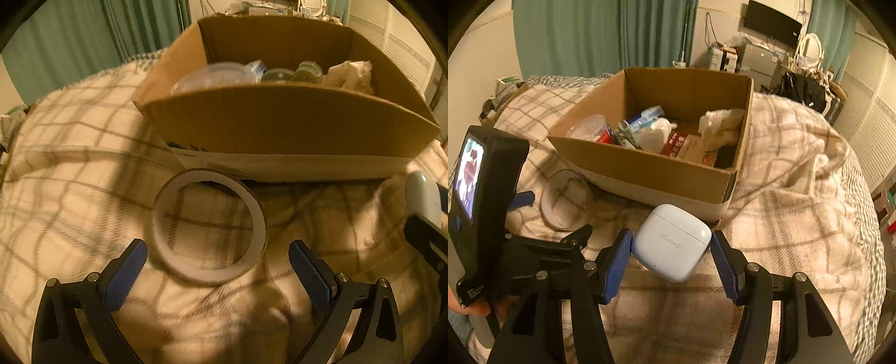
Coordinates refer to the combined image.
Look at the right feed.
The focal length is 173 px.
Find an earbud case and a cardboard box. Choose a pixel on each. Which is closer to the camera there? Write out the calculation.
Earbud case: pixel (672, 241), depth ~ 10.8 cm
Cardboard box: pixel (643, 173), depth ~ 14.1 cm
Comparison: 10.8 < 14.1
Closer: earbud case
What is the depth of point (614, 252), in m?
0.085
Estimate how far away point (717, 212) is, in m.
0.157
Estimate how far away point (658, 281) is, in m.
0.131
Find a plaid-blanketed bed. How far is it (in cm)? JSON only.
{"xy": [798, 173], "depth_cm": 17.8}
